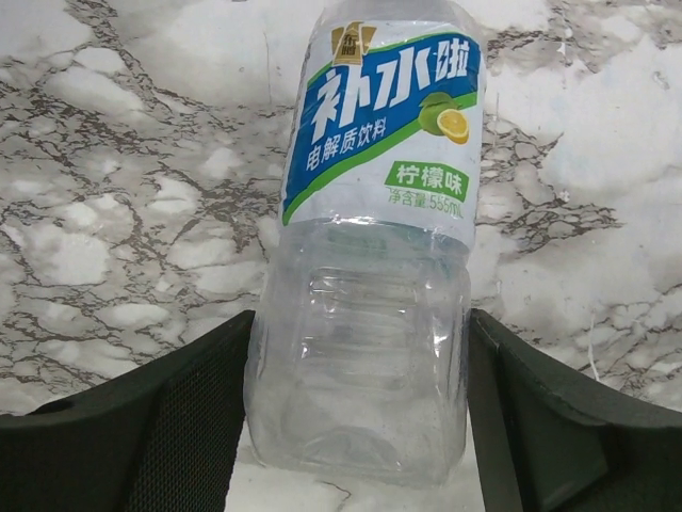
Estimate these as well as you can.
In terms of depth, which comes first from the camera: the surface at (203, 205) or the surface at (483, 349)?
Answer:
Looks like the surface at (483, 349).
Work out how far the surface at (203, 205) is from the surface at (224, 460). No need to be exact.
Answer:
Roughly 117mm in a straight line.
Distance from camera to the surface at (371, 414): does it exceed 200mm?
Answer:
no
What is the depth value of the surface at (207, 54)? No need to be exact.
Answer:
I'd say 203mm.
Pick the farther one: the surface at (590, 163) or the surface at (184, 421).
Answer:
The surface at (590, 163) is farther.
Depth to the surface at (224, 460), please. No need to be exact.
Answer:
Maybe 116mm.
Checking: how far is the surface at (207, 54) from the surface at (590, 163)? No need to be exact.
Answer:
They're about 193mm apart.
